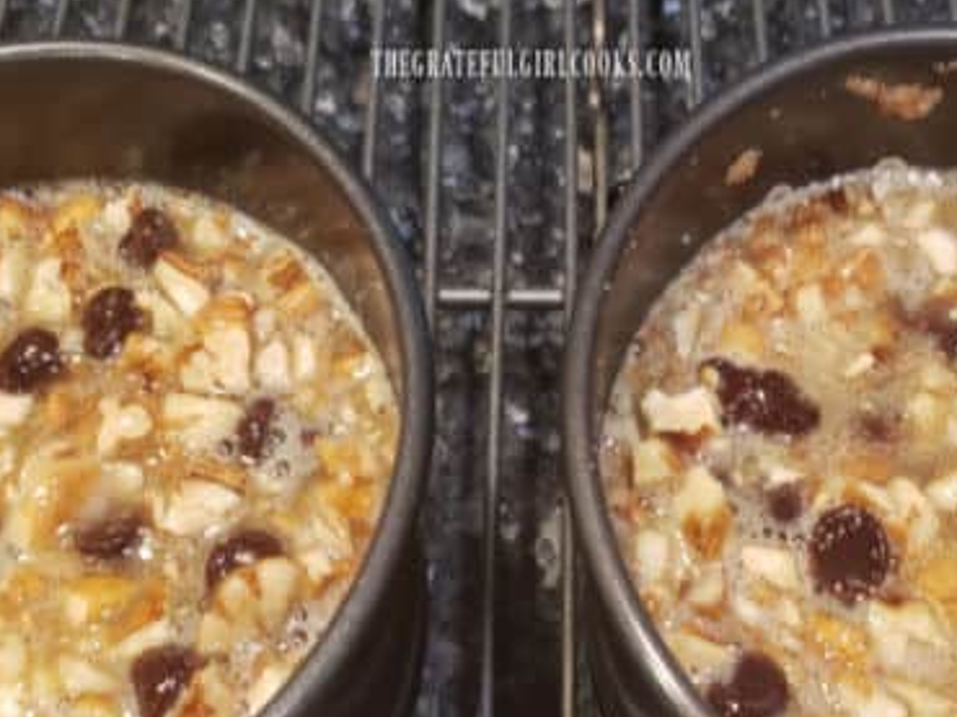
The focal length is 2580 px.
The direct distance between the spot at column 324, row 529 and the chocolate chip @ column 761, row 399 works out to 0.059 m.
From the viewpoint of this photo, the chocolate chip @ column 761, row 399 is 0.333 m away.
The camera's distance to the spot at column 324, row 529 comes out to 0.324 m.
